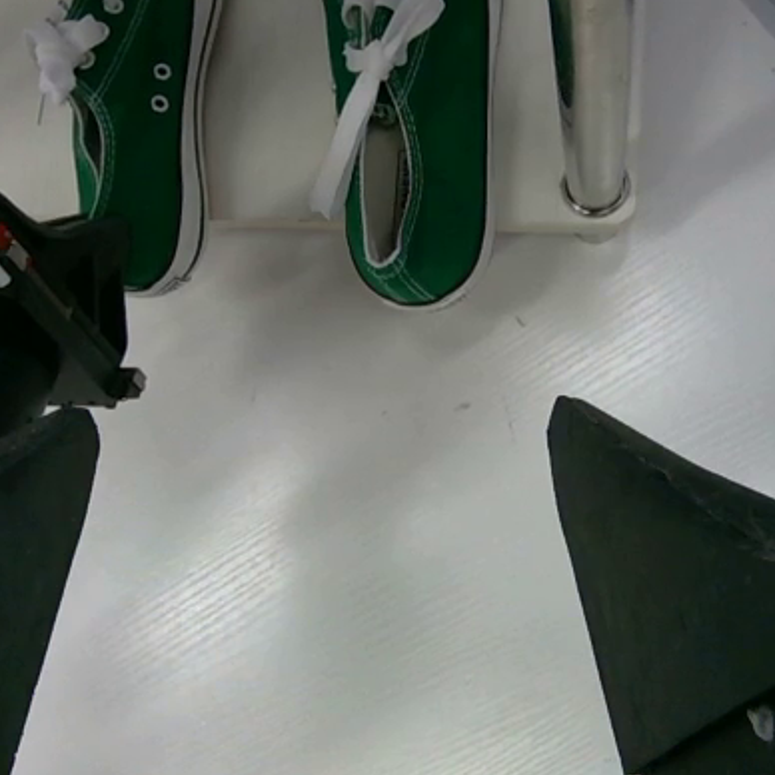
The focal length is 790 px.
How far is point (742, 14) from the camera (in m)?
0.428
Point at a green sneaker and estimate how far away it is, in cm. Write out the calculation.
Location: (124, 48)
Edge pixels: (35, 55), (204, 69)
Size in the image = √((204 - 35)² + (69 - 55)²) = 170 px
Real size ≈ 7.9 cm
Distance = focal length × real size / size in the image = 790 × 7.9 / 170 = 36.7 cm
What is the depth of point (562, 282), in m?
0.432
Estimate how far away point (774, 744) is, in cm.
7.2
